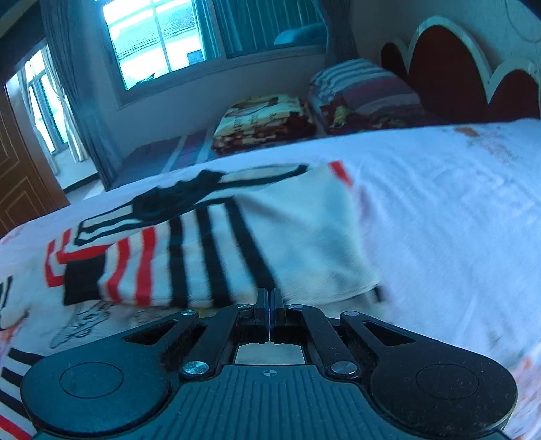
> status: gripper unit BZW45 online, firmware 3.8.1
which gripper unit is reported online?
The gripper unit online is BZW45.
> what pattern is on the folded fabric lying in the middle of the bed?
red and black stripes on white
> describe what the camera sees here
A black gripper in front of a bed with a folded striped garment on a white sheet, with cushions and windows behind.
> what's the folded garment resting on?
It's lying on a bed covered with a white patterned sheet.
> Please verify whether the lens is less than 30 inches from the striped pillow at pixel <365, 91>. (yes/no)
No
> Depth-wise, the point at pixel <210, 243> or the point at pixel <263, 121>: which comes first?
The point at pixel <210, 243>
